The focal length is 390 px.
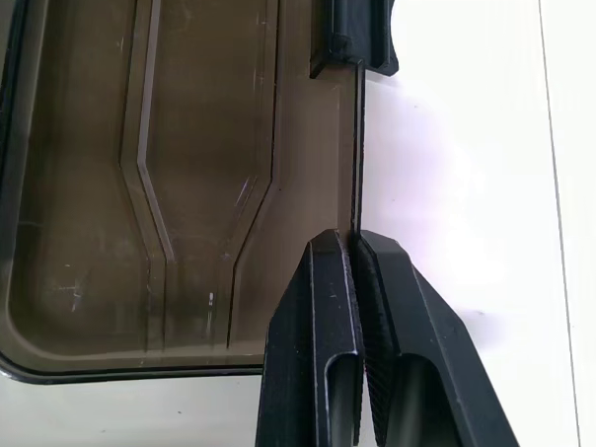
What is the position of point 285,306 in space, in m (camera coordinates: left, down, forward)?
(0.002, 0.015, 0.069)

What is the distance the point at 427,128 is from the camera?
161 mm

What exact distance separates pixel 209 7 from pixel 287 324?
97 millimetres

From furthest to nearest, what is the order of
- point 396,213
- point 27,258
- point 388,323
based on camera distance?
point 396,213 → point 27,258 → point 388,323

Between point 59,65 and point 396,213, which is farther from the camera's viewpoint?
point 396,213

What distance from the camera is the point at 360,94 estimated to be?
112 mm

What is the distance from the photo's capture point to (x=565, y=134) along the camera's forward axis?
20.0 cm

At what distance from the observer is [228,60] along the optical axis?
0.112 m

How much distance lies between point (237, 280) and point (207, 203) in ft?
0.074

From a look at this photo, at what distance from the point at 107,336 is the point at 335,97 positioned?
0.291 ft

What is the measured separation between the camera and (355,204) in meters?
0.108

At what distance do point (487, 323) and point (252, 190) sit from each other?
0.117 meters

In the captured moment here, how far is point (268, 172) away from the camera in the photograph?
110 mm

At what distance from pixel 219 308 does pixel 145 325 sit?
0.74 inches

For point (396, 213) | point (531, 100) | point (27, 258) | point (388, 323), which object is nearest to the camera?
point (388, 323)

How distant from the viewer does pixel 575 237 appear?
19.4 centimetres

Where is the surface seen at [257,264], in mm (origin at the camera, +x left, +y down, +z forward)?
(11, 11, 107)

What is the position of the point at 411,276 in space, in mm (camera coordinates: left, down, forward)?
(-21, 10, 72)

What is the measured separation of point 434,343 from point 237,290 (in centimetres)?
5.9

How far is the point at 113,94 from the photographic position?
0.334 ft

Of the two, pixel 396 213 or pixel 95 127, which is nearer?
pixel 95 127

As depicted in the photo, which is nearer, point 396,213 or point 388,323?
point 388,323

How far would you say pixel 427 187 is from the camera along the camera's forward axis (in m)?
0.155
